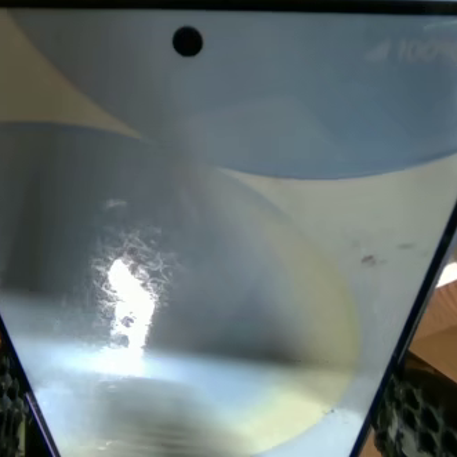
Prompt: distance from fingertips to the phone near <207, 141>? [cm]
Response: 5.5 centimetres.

